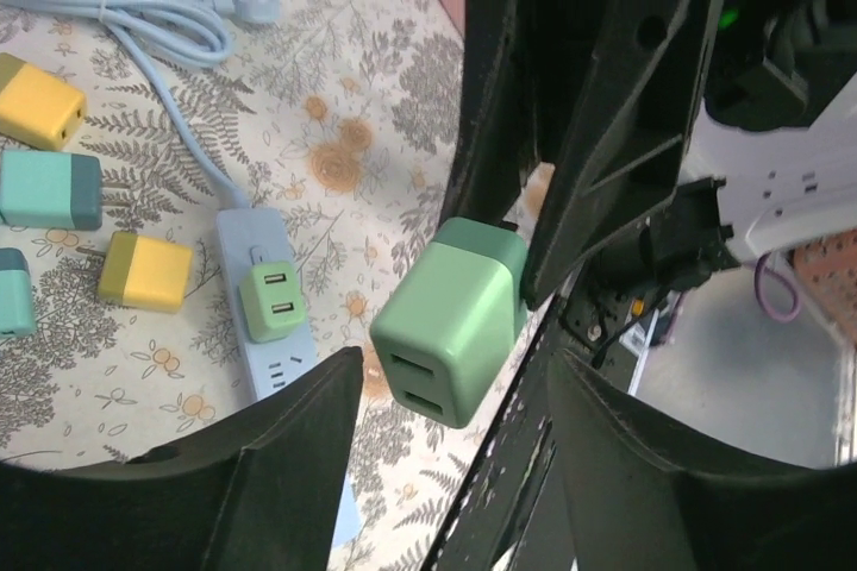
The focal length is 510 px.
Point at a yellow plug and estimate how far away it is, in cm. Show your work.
Location: (24, 104)
Opposite edges: (1, 133), (33, 65)
Apparent span = √((33 − 1)² + (133 − 65)²) = 75 px
Physical span ≈ 4.5 cm
Depth = focal length × physical span / apparent span = 510 × 4.5 / 75 = 30.6 cm
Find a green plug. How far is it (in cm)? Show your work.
Location: (269, 286)
Opposite edges: (263, 263), (281, 338)
Apparent span = √((281 − 263)² + (338 − 263)²) = 77 px
Physical span ≈ 4.5 cm
Depth = focal length × physical span / apparent span = 510 × 4.5 / 77 = 29.8 cm
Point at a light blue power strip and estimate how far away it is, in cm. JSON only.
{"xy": [280, 359], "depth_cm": 33.2}
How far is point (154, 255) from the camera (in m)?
0.311
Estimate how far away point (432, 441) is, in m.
0.404
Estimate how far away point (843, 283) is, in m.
0.784
